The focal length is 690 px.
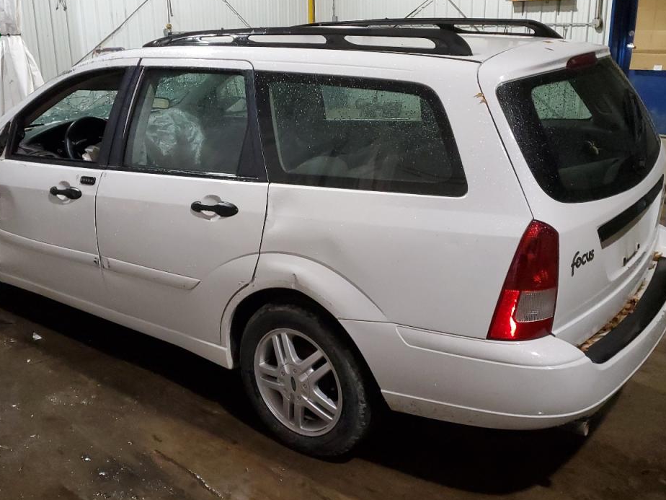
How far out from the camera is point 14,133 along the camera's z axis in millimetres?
3632

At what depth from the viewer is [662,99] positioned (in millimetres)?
9426

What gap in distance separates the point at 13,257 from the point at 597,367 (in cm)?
300

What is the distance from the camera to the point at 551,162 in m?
2.26

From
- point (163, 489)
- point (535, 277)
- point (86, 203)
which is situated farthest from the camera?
point (86, 203)

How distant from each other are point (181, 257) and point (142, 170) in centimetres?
46

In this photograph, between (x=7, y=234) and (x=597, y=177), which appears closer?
(x=597, y=177)

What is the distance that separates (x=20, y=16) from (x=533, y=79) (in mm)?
7409

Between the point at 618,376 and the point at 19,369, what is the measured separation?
9.28 feet

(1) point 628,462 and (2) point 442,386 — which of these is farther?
(1) point 628,462

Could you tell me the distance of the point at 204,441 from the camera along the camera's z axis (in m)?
2.94

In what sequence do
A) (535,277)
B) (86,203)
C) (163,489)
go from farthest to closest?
(86,203)
(163,489)
(535,277)

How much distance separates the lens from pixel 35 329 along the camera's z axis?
13.1 feet

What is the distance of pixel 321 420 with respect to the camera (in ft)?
9.00

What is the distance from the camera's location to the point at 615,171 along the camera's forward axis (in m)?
2.56

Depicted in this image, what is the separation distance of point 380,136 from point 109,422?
1.76m

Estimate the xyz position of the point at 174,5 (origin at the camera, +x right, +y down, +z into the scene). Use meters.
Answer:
(-2.59, -3.99, 11.08)

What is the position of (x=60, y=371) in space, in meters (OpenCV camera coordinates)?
(-1.40, 0.63, 3.51)

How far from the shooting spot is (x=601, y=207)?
236 centimetres

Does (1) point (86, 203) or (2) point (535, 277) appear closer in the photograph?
(2) point (535, 277)

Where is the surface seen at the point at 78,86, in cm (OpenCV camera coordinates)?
(-132, -84, 350)

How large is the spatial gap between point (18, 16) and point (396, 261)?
288 inches

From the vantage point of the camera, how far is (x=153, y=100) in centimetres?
315
